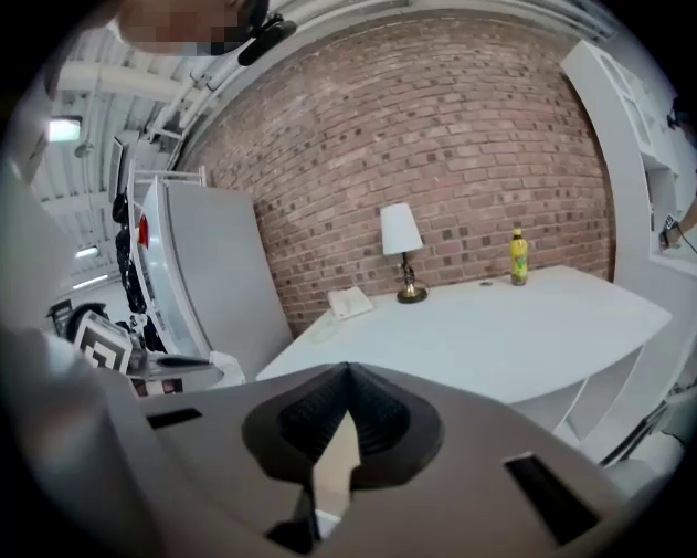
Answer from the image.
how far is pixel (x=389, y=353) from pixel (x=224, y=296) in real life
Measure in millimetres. 723 millimetres
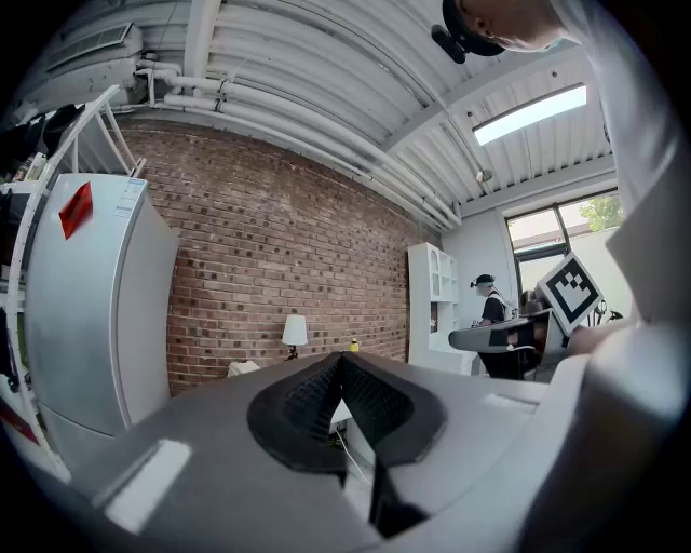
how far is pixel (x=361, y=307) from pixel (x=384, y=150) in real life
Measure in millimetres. 1653 millimetres
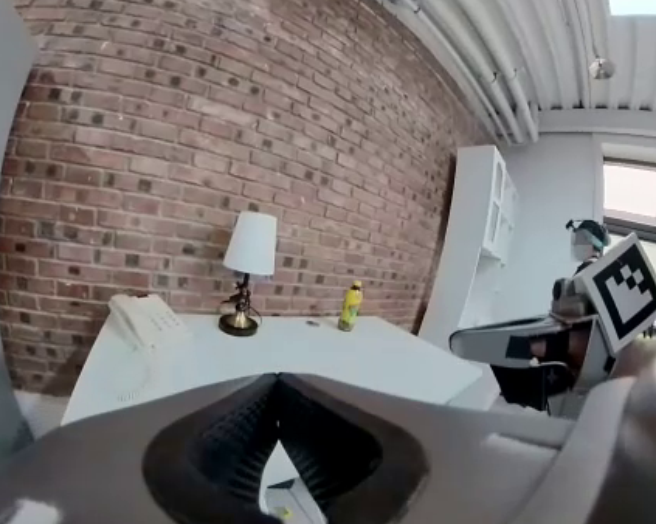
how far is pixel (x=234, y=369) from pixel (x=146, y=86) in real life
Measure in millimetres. 835 millimetres
